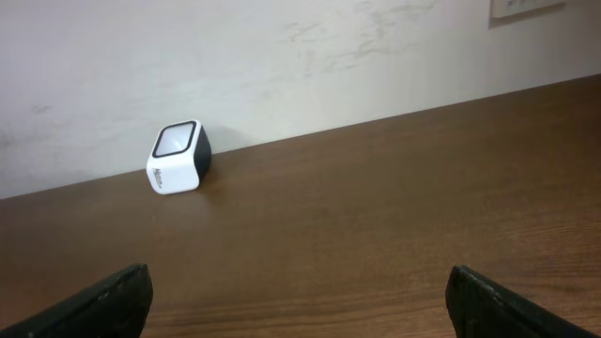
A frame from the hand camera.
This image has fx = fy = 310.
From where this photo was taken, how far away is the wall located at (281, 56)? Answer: about 0.555 metres
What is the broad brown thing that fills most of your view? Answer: A wooden table top
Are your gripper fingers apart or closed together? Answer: Apart
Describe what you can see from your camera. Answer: A mostly bare brown wooden surface runs up to a pale, scuffed wall. A small white and black box-shaped object sits near the wall on the left, and part of a white plate on the wall shows at the top right. Two dark gripper fingers reach in from the bottom corners.
